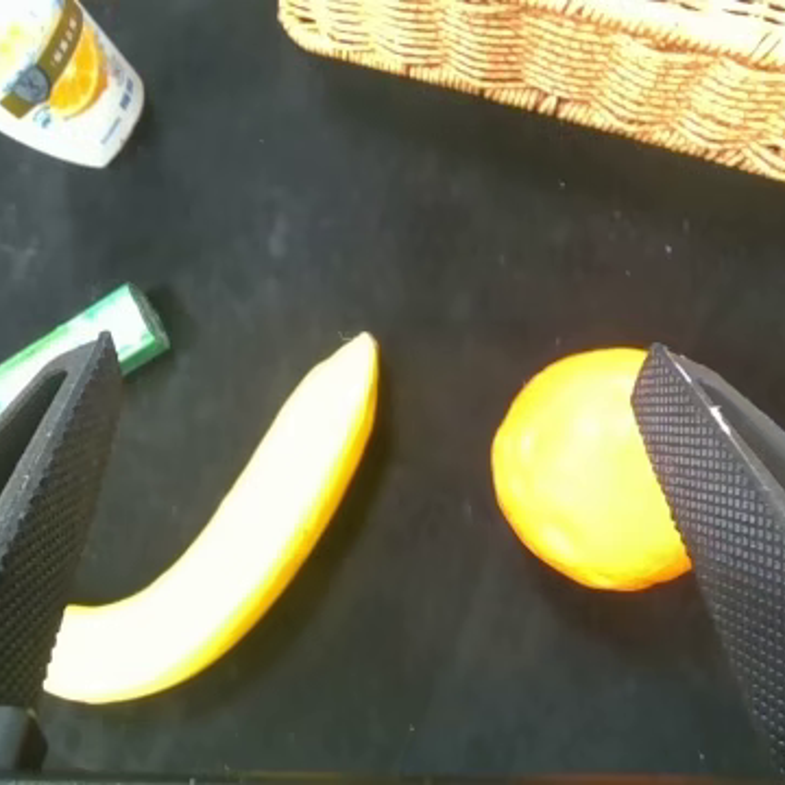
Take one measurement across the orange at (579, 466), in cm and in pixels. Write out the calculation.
Physical size ≈ 6.7 cm
Edges: (558, 363), (605, 590)
Size in the image = √((605 - 558)² + (590 - 363)²) = 232 px
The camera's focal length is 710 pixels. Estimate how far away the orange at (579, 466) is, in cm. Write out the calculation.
Distance = focal length · physical size / size in the image = 710 · 6.7 / 232 = 20.5 cm
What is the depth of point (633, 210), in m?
0.257
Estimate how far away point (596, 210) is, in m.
0.262
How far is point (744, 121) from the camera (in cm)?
22.8
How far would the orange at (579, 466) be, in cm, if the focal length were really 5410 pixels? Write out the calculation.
Distance = focal length · physical size / size in the image = 5410 · 6.7 / 232 = 156.2 cm
